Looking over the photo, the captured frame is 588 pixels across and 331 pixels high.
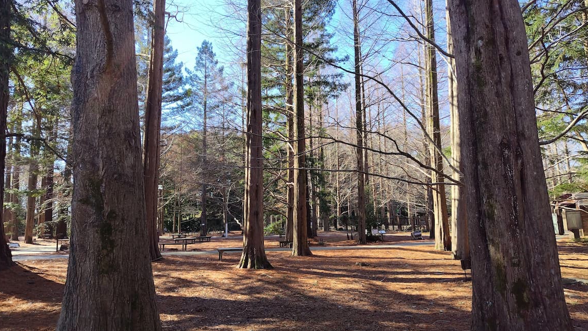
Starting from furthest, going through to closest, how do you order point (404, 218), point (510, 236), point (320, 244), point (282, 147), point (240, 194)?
point (404, 218), point (240, 194), point (282, 147), point (320, 244), point (510, 236)

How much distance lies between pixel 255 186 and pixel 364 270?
360cm

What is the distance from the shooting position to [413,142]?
19556mm

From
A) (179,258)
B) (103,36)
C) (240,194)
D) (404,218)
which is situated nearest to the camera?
(103,36)

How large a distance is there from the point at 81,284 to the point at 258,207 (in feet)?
20.3

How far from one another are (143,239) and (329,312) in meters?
3.11

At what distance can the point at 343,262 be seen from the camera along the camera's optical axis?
10.5m

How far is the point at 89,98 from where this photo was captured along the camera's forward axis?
143 inches

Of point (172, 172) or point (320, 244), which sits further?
point (172, 172)

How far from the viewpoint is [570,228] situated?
1463 centimetres

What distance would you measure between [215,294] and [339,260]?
5.23 metres

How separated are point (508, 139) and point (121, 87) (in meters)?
3.69

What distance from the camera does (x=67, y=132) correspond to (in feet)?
56.2

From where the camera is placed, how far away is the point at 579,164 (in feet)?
46.4

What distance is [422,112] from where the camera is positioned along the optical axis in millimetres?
15842

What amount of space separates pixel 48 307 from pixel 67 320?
10.8ft

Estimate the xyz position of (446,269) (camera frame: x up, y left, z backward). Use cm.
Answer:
(-261, -380, -870)

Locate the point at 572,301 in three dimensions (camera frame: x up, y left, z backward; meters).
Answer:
(-2.03, -4.15, -5.20)

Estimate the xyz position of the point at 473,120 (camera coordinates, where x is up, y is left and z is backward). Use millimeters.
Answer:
(352, -1403, -2714)

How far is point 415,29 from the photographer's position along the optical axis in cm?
357

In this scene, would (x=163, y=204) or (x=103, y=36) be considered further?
(x=163, y=204)

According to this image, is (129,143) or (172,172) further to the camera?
(172,172)

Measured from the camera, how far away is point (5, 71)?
7.01 meters
